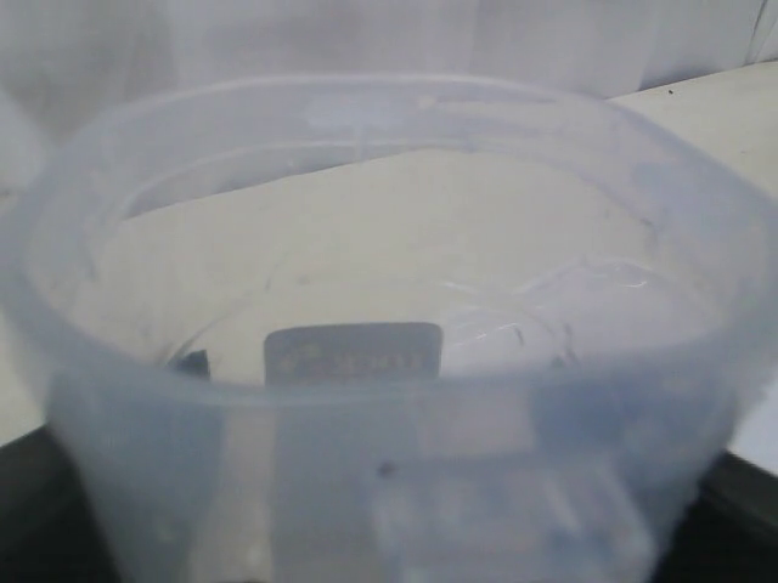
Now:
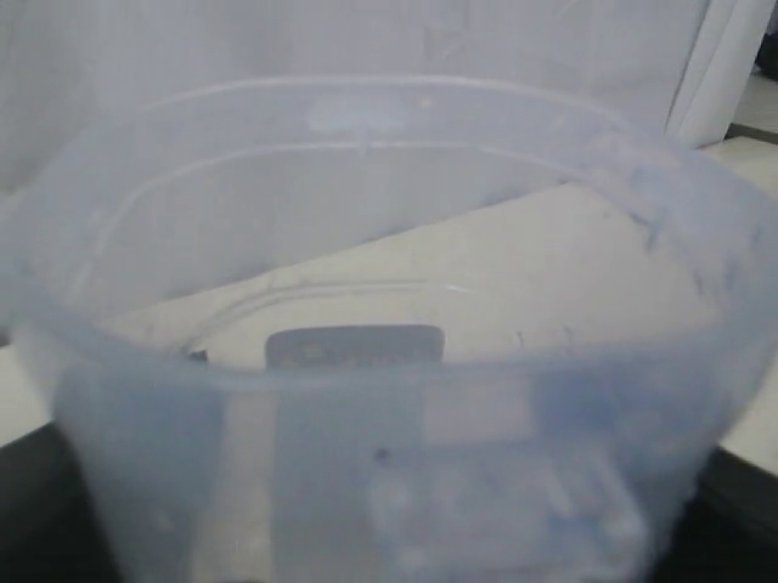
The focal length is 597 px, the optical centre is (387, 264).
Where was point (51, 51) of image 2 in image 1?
out of view
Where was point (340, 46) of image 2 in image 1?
out of view
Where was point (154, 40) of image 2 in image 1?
out of view
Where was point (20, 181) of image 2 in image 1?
[102, 60]
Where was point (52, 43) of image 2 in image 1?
out of view
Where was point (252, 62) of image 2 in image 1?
out of view
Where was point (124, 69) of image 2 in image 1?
out of view
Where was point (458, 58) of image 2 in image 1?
out of view
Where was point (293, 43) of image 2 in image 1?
out of view
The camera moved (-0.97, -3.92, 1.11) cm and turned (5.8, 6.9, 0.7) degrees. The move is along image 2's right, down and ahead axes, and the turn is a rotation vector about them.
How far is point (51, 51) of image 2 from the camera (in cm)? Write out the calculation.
Match in image 1: out of view, so can't triangulate
Estimated depth: about 34.0 cm
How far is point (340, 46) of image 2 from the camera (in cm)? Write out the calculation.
Match in image 1: out of view, so can't triangulate
Estimated depth: about 45.5 cm
